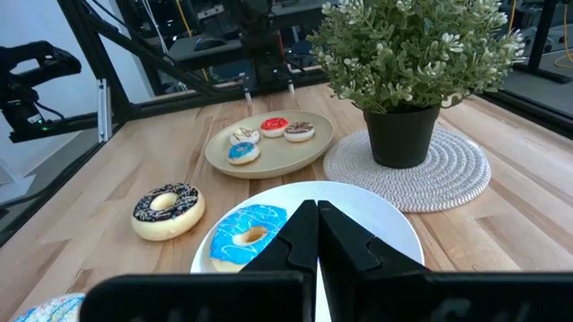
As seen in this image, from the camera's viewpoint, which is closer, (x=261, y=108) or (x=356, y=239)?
(x=356, y=239)

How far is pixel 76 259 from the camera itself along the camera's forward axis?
319mm

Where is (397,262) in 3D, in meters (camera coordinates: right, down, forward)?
(0.023, 0.021, 0.061)

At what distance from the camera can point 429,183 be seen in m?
0.326

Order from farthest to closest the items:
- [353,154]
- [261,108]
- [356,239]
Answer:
[261,108] > [353,154] > [356,239]

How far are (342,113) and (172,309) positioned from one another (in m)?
0.539

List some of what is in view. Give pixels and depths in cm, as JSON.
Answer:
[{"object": "white plate", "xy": [393, 229], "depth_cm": 26.0}]

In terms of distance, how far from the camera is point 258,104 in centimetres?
67.9

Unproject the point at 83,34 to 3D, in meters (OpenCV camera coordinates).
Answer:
(-0.449, -0.277, 0.625)

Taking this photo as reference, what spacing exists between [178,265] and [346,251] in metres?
0.267

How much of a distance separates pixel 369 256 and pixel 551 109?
0.505 metres

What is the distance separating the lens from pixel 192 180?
0.429 metres

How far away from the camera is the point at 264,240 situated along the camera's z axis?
253 mm

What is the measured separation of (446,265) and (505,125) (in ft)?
0.946

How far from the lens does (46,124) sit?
725 millimetres

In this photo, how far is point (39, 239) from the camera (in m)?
0.363

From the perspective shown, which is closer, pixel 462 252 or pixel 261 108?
pixel 462 252

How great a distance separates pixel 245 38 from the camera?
647 millimetres
